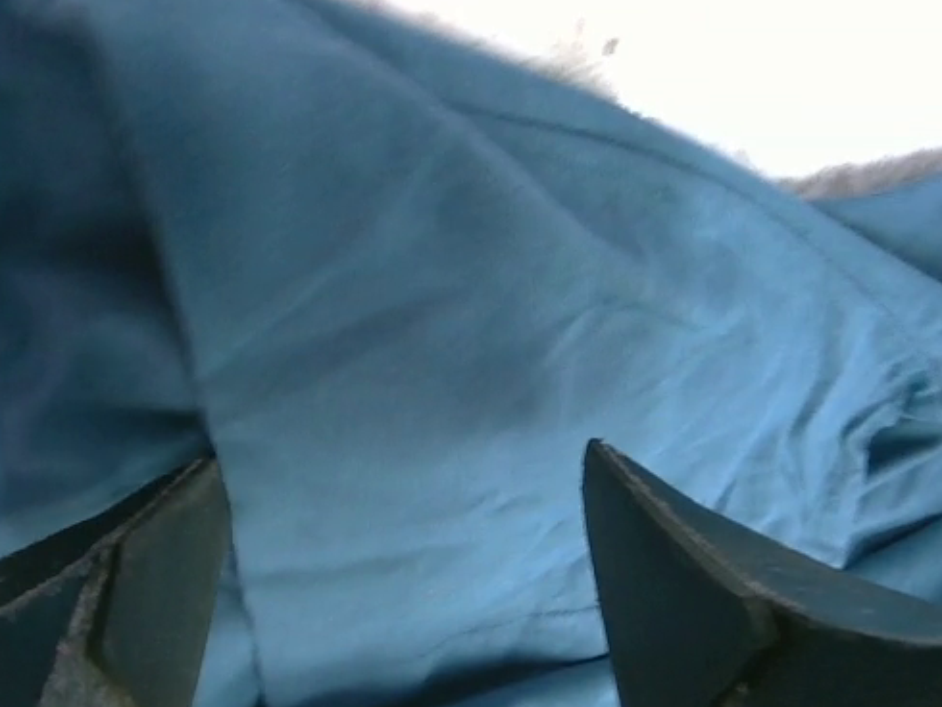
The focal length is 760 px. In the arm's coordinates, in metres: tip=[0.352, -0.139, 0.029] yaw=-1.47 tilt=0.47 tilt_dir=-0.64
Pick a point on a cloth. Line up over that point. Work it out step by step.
Cloth: pixel (164, 208)
Where the gripper would land: (395, 448)
Error right in the image ~ -0.037 m
Error up in the image ~ 0.055 m
Image right, in the arm's axes = (cos(yaw), sin(yaw)) = (cos(-1.47), sin(-1.47)) = (0.101, -0.995)
Image up, in the arm's axes = (-sin(yaw), cos(yaw)) = (0.995, 0.101)
Move = error right * image right + error up * image up = -0.037 * (0.101, -0.995) + 0.055 * (0.995, 0.101) = (0.051, 0.042) m
New position = tip + move = (0.352, -0.139) + (0.051, 0.042) = (0.403, -0.097) m
Distance to move = sqrt(0.051**2 + 0.042**2) = 0.066 m
Lined up to begin with (within 0.02 m)? 0.066 >= 0.02, so no
